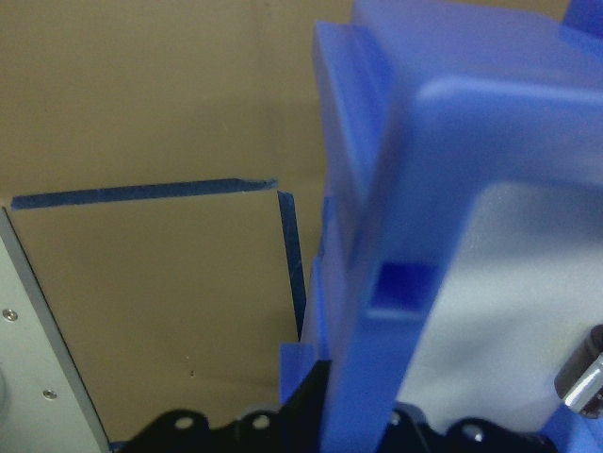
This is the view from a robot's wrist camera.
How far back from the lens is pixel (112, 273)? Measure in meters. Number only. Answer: 0.312
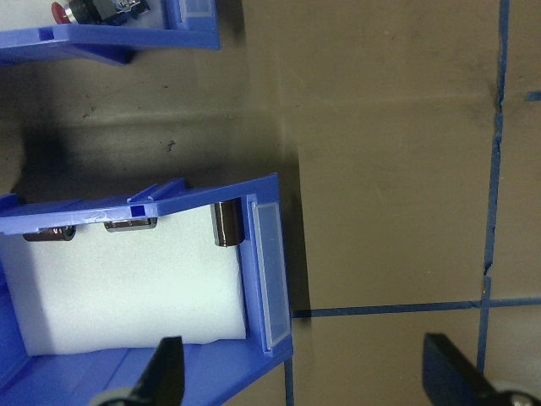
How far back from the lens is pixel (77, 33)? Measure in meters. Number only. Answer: 0.282
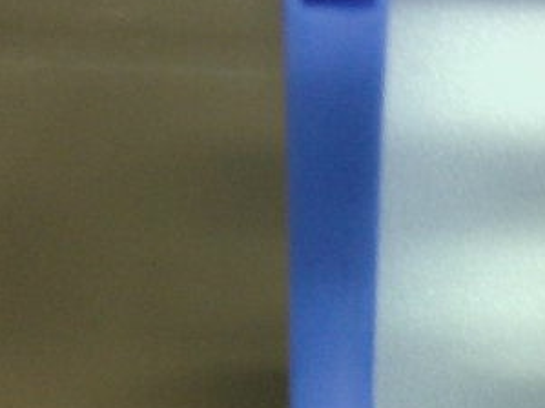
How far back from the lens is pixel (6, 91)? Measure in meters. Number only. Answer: 0.260
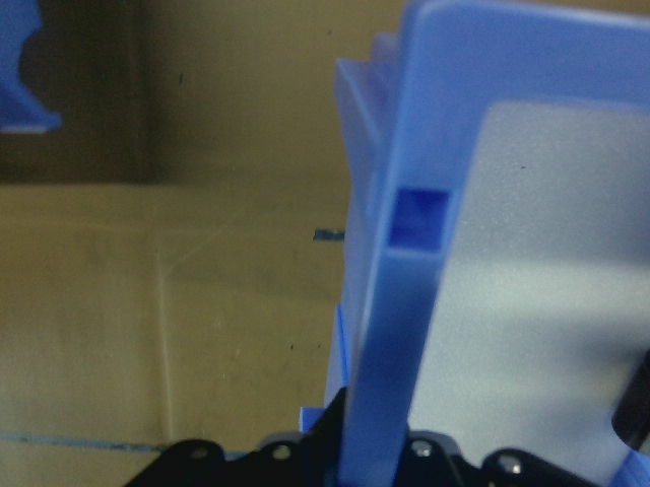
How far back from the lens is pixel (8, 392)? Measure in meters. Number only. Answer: 0.442
